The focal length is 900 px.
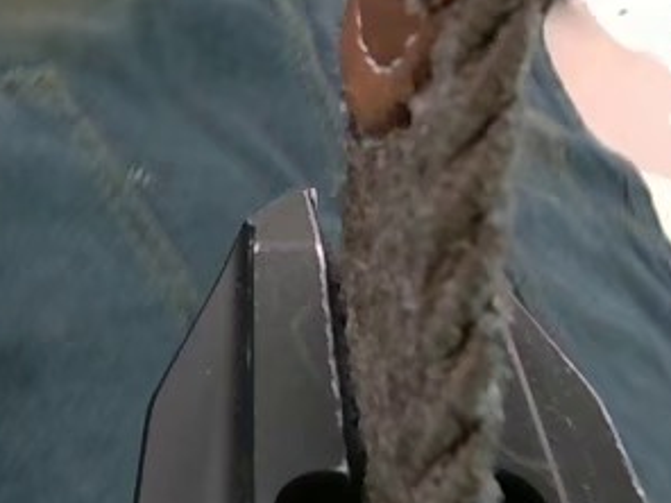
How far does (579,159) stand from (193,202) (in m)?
0.259

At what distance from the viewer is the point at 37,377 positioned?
16.8 centimetres

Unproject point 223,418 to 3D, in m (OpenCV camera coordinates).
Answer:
(-0.008, 0.012, 0.065)

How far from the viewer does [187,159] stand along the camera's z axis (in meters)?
0.234

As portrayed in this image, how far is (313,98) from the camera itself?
0.289 metres

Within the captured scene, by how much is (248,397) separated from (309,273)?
1.4cm

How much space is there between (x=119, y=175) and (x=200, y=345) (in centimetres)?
15.2

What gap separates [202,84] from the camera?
0.839ft

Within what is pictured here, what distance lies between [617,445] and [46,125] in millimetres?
171

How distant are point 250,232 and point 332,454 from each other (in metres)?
0.027

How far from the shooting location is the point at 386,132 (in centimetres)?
6.3

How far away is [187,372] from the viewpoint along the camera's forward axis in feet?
0.228

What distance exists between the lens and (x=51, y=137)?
0.680 feet

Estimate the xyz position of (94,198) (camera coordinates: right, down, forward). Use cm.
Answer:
(-5.6, -1.2, 20.5)

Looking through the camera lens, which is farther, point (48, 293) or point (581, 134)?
point (581, 134)

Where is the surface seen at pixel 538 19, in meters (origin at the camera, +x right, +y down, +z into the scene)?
(0.013, -0.015, 0.056)

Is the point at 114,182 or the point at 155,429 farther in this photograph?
the point at 114,182

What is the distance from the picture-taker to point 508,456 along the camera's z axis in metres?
0.064

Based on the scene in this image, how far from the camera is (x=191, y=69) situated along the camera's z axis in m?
0.256

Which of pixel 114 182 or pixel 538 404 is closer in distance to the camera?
pixel 538 404

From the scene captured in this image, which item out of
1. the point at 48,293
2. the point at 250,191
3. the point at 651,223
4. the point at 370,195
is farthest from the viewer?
the point at 651,223

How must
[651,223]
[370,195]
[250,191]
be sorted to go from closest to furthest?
[370,195] < [250,191] < [651,223]
